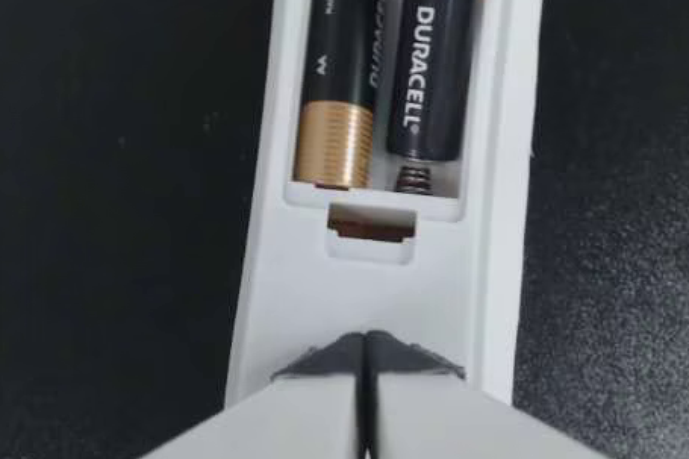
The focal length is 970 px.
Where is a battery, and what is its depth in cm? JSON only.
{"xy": [346, 31], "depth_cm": 17.8}
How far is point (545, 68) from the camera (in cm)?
20.0
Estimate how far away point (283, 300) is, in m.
0.164
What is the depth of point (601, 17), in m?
0.201
